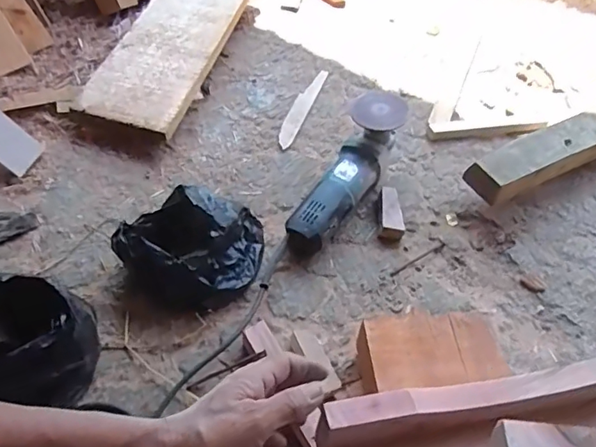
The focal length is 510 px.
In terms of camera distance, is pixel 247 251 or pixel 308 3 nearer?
pixel 247 251

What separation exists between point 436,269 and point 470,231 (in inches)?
3.91

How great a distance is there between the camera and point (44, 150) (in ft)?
2.598

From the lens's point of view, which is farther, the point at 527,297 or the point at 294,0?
the point at 294,0

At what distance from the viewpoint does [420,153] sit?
881 millimetres

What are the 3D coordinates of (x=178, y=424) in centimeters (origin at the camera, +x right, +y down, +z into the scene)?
(-8.5, 14.2, 36.4)

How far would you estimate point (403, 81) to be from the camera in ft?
3.384

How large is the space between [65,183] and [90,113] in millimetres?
124

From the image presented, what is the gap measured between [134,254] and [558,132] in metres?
0.672

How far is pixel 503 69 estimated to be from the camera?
3.526 feet

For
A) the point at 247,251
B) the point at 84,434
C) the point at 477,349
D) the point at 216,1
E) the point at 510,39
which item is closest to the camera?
the point at 84,434

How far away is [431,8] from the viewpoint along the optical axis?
122.3 centimetres

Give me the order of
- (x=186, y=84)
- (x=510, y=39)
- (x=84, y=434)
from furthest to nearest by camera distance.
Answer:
(x=510, y=39) → (x=186, y=84) → (x=84, y=434)

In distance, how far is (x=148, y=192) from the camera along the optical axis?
30.32 inches

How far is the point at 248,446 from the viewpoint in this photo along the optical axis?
364 millimetres

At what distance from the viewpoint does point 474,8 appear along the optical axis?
1.243 meters

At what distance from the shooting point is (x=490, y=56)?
1.096m

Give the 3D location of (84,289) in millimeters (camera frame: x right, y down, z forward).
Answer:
(-275, 84, 657)

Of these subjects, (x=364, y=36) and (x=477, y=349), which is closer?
(x=477, y=349)

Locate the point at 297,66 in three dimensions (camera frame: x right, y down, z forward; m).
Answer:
(-0.001, -0.311, 1.021)

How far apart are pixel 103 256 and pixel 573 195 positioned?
736mm

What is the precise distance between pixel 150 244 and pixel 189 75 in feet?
1.227

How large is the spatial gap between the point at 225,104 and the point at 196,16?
0.635 ft
